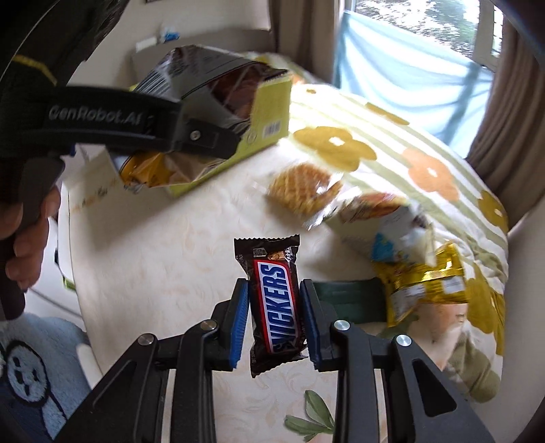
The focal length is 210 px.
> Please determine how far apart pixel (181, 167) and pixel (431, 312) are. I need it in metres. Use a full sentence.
The distance from pixel (181, 167) to pixel (431, 312) is 0.287 m.
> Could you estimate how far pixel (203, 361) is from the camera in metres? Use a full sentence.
As far as I can tell, pixel (203, 361) is 0.056 m from the camera.
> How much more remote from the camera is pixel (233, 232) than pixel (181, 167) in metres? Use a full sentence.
The camera's distance to pixel (233, 232) is greater than its distance to pixel (181, 167) by 0.152 m.
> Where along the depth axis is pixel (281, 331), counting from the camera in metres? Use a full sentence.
Pixel (281, 331) is at a depth of 0.093 m.
